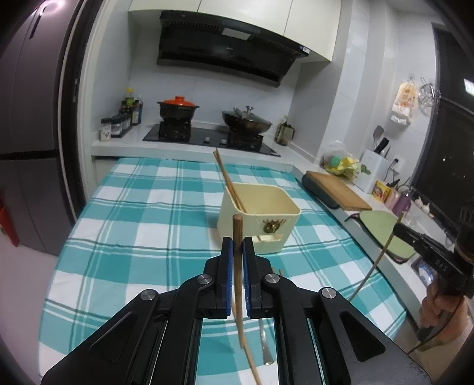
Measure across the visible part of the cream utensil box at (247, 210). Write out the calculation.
Real size ≈ 17.4 cm
Opposite edges: (222, 199), (291, 231)
Apparent size = sqrt((291 - 222)^2 + (231 - 199)^2) = 76 px
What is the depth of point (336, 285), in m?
0.370
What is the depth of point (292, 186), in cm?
83.0
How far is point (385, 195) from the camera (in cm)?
80.4
